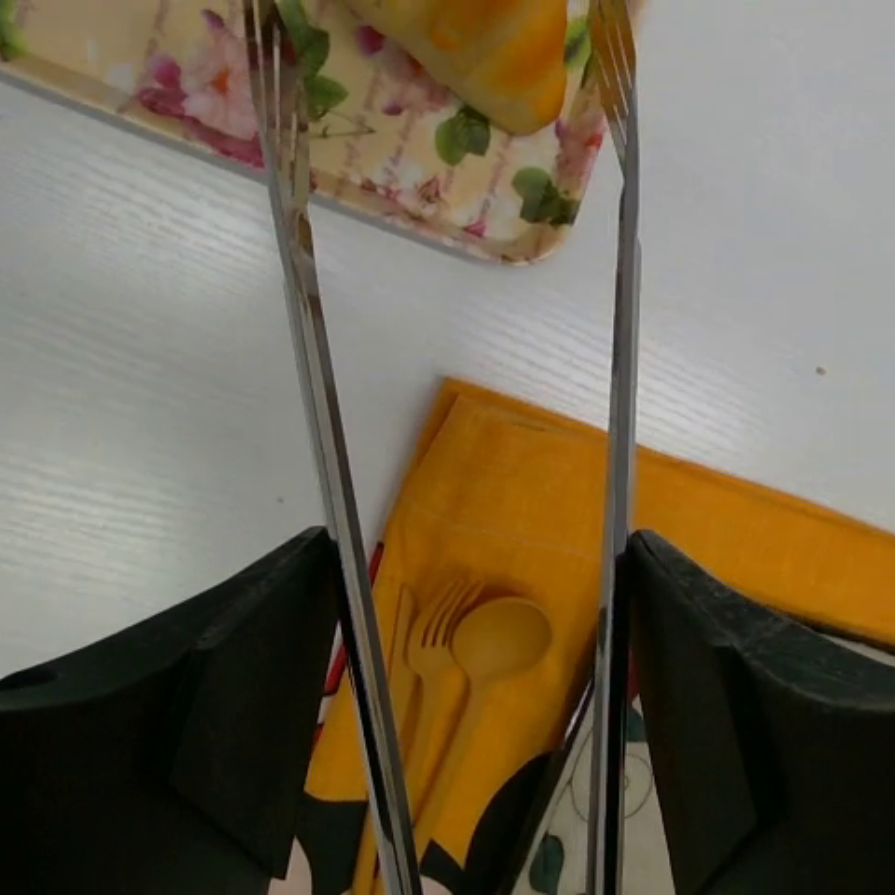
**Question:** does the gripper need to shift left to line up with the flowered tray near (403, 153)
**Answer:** Yes.

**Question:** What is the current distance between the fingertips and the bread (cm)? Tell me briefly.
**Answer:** The separation between the fingertips and the bread measures 16.2 centimeters.

